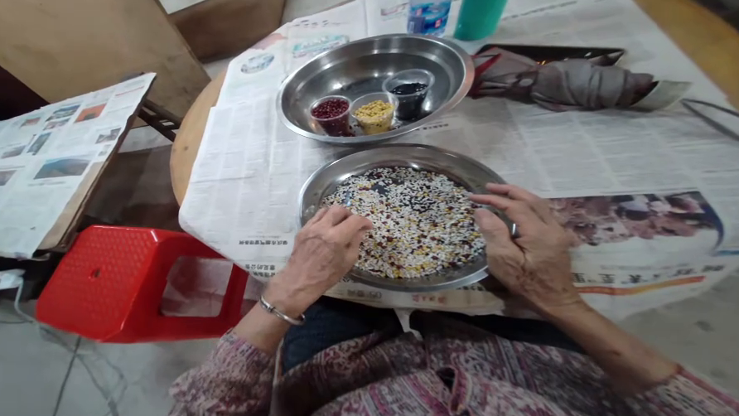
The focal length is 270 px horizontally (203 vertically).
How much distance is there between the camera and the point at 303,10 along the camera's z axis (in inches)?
69.03

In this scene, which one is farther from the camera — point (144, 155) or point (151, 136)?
point (151, 136)

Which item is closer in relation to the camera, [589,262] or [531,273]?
[531,273]

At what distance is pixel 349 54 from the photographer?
402mm

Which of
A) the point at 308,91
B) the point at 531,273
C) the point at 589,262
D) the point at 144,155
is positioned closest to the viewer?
the point at 531,273

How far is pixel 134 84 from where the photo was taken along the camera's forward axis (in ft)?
2.327

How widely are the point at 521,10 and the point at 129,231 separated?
3.157 feet

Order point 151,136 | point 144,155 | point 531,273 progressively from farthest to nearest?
1. point 151,136
2. point 144,155
3. point 531,273

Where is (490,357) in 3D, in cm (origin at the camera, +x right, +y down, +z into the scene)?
(12.0, 21.5, 38.0)

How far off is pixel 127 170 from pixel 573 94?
174.7 cm

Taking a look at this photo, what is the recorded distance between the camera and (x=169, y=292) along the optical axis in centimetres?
87.8

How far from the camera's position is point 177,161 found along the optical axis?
475 mm

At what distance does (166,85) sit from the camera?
1091 mm

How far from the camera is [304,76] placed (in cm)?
41.9

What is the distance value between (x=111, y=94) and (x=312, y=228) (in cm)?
116.2

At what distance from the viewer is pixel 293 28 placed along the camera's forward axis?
1.976 feet

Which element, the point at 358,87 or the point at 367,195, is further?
the point at 358,87

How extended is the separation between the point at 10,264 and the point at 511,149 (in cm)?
139.2

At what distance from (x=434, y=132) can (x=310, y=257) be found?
0.314 m

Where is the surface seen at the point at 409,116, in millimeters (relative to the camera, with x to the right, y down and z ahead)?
(60, -193, 457)

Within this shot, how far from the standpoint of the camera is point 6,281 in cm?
54.3

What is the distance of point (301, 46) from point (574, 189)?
2.020 ft

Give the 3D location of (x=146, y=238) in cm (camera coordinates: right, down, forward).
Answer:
(-49.2, 10.3, 48.9)
